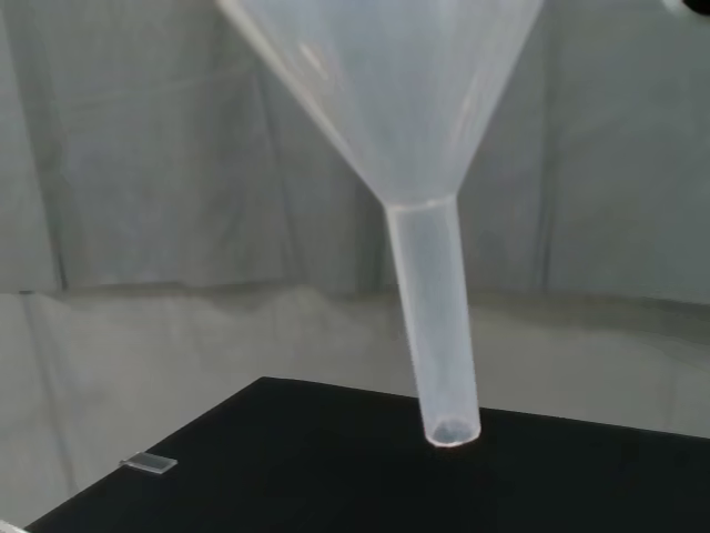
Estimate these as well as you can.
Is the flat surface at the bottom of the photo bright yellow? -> No, it's black.
Looking at this photo, what's the depth of the surface at (284, 121) (m)? -> Approx. 1.1 m
Estimate depth: the surface at (204, 337). I need it in m. -> Approx. 1.4 m
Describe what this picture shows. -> A translucent funnel points down over a flat black surface, with a small clear piece at the surface's left edge and grey cloth-like sheeting behind.
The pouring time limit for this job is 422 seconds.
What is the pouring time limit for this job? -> The pouring time limit is 422 seconds.
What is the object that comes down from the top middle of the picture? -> It is a translucent plastic funnel with its spout pointing down.
For this image, determine the depth of the point at (333, 466). I need it in m. -> Approx. 0.5 m
